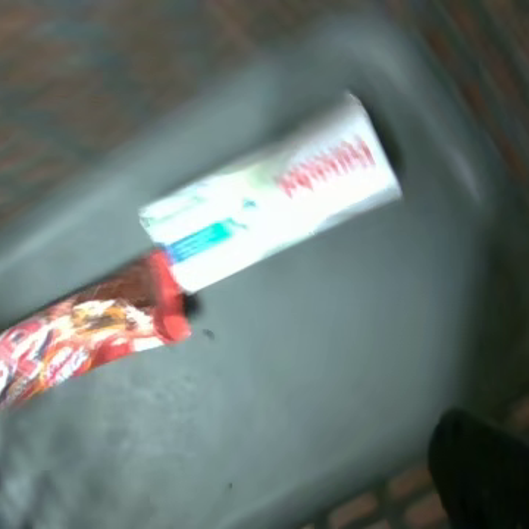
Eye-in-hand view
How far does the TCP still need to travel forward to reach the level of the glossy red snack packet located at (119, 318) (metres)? 0.151 metres.
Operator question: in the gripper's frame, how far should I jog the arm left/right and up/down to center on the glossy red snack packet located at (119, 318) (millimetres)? It's 44 millimetres left and 69 millimetres down.
